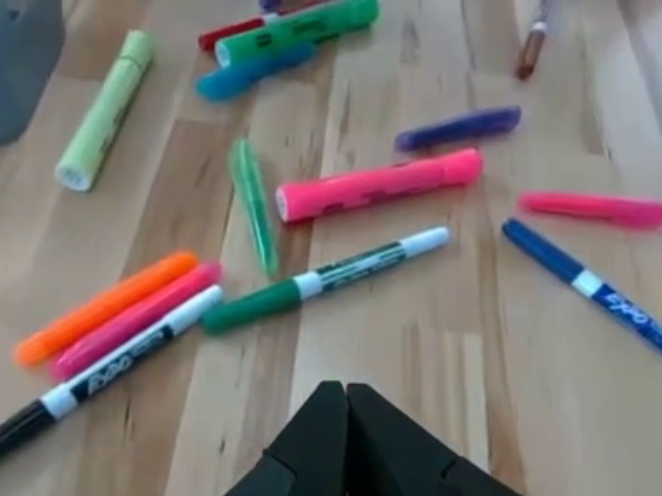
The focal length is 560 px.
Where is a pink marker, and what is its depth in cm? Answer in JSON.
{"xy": [152, 308], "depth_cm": 25.1}
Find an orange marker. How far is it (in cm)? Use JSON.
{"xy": [68, 329], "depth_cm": 24.2}
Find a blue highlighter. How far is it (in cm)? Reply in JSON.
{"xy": [234, 78], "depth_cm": 33.9}
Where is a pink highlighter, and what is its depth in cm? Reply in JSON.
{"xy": [350, 190], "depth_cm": 29.3}
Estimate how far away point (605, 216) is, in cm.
31.6
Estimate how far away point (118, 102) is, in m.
0.314
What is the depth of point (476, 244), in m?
0.301
